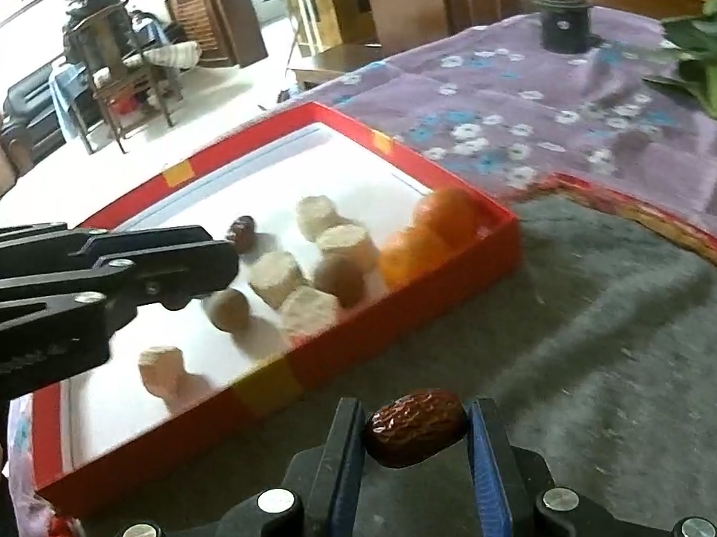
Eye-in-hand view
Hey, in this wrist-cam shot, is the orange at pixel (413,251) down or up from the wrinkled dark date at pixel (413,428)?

up

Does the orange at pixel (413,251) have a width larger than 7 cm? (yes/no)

no

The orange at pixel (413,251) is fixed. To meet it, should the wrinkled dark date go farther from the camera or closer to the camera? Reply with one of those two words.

farther

